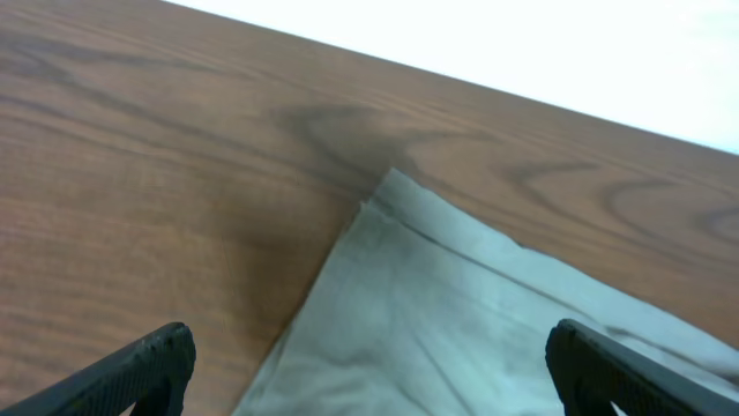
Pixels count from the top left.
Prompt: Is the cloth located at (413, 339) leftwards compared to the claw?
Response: No.

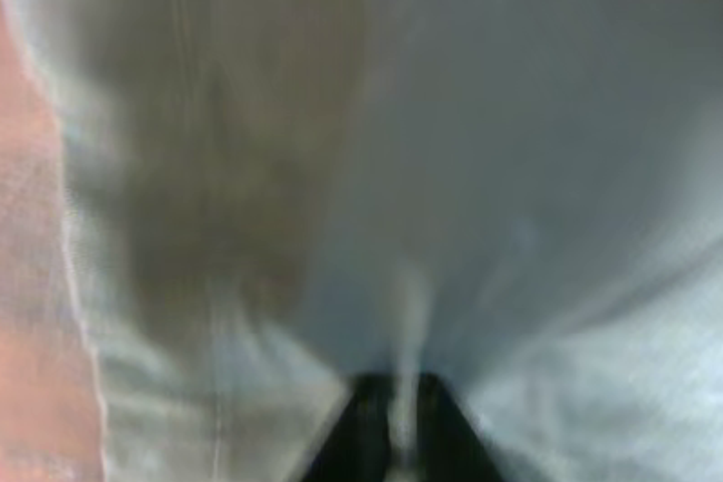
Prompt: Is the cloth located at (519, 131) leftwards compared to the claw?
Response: No.

